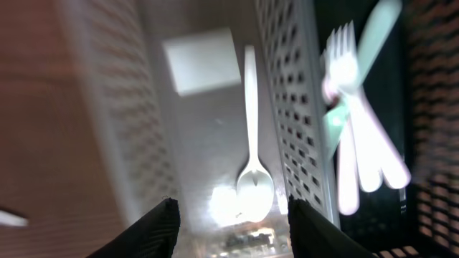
Input: fingertips—the white spoon seen at (255, 185) distance?
Output: Approx. 0.143 meters.
Input: am i left of the white handle seen at (251, 67)
Write 1 for yes and 0 for no.
Output: 1
Input: Give the along-axis distance from the fingertip plane to the white handle seen at (251, 67).
Output: Approx. 0.149 meters.
Input: To get the white handle seen at (251, 67) straight ahead of the gripper, up or down in its camera view?
Output: Up.
